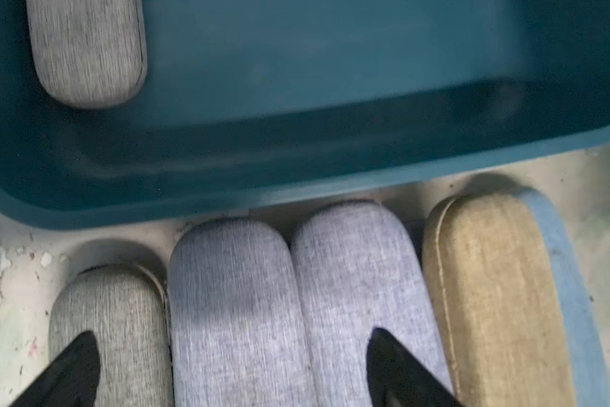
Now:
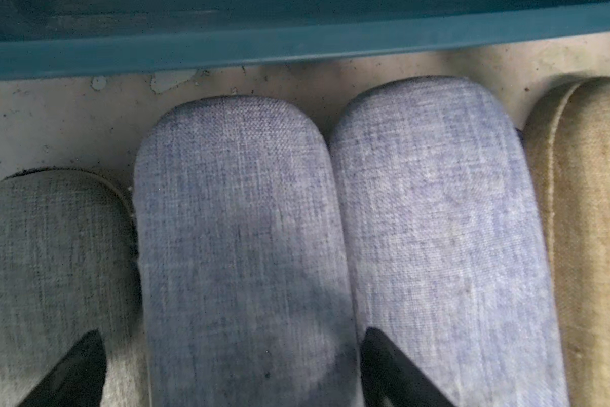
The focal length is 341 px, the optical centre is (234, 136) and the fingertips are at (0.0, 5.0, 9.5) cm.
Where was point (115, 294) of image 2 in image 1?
[153, 353]
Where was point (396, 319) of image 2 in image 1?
[337, 365]
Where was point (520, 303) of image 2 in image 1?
[418, 352]
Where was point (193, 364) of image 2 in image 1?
[206, 398]
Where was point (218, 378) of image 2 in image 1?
out of view
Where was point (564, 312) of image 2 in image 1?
[460, 359]
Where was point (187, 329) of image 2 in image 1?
[202, 374]
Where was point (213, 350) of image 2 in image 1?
[219, 388]
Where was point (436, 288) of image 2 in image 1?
[360, 343]
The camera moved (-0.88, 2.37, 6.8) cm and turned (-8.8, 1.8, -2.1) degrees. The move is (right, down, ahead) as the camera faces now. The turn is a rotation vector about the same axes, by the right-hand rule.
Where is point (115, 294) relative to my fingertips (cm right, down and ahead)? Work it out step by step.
Match in image 1: (153, 353)
Lens distortion: small
With the camera's turn undone = (153, 353) rotated by (8.8, -1.8, 2.1) degrees = (142, 284)
Parallax in x = 142 - 115 = 27 px
Pixels from centre = 142 - 234 = -92 px
Depth = (focal length × move right - pixels from centre × move ahead) / parallax = (341 × (-0.88) - (-92) × 6.8) / 27 = (-300.08 - (-625.6)) / 27 = 325.52 / 27 = 12.1 cm
Right of the camera ≈ -4.2 cm
Down from the camera ≈ 5.2 cm
Offset = (right, down, depth) - fingertips = (-4.2, 5.2, 12.1) - (0.0, 5.0, 9.5) = (-4.2, 0.2, 2.6) cm
Between the fingers? no
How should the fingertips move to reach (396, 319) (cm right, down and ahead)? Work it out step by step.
Match in image 1: (337, 365)
Lens distortion: small
With the camera's turn undone = (337, 365) rotated by (8.8, -1.8, 2.1) degrees = (311, 297)
Parallax in x = 311 - 396 = -85 px
Pixels from centre = 311 - 234 = 77 px
Depth = (focal length × move right - pixels from centre × move ahead) / parallax = (341 × (-0.88) - 77 × 6.8) / (-85) = (-300.08 - 523.6) / (-85) = -823.68 / (-85) = 9.7 cm
Right of the camera ≈ 4.6 cm
Down from the camera ≈ 4.9 cm
Offset = (right, down, depth) - fingertips = (4.6, 4.9, 9.7) - (0.0, 5.0, 9.5) = (4.6, -0.1, 0.2) cm
Between the fingers? maybe
